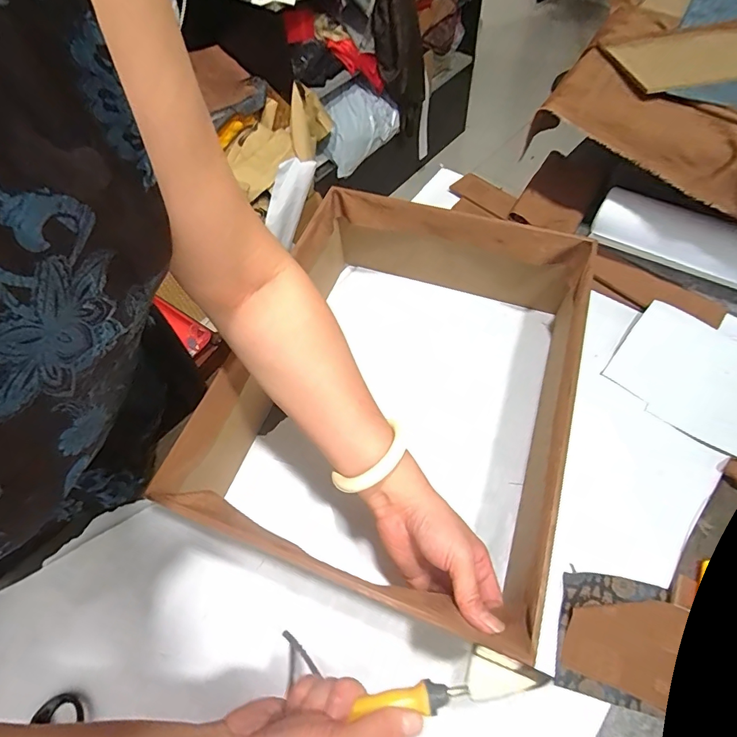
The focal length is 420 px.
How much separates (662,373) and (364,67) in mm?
1198

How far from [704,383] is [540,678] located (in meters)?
0.439

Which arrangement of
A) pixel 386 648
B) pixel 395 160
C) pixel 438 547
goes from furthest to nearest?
pixel 395 160, pixel 386 648, pixel 438 547

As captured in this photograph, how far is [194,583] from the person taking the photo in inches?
18.47

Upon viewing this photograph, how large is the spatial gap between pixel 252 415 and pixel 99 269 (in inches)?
13.48

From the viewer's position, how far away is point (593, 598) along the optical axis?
43.6cm

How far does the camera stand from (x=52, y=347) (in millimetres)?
200

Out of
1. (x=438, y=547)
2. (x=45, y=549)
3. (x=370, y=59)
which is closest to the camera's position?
(x=438, y=547)

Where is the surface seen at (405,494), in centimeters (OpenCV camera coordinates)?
(3.1, 10.7, 36.2)

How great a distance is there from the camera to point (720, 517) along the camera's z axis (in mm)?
471

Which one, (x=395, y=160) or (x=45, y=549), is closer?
(x=45, y=549)

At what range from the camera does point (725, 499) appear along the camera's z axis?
0.479m

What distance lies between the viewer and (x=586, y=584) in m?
0.443

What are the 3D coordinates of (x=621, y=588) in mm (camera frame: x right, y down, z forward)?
(262, 228, 441)

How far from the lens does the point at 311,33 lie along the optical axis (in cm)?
114.3

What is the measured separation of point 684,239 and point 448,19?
1.235 meters

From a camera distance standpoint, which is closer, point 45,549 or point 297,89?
point 45,549

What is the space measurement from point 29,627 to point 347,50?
1.412 metres

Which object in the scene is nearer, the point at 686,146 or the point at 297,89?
the point at 686,146

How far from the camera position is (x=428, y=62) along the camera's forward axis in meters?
1.381

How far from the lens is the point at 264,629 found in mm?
445

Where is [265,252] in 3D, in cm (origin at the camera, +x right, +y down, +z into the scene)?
(-7.7, -8.8, 32.0)

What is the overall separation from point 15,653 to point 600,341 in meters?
0.769
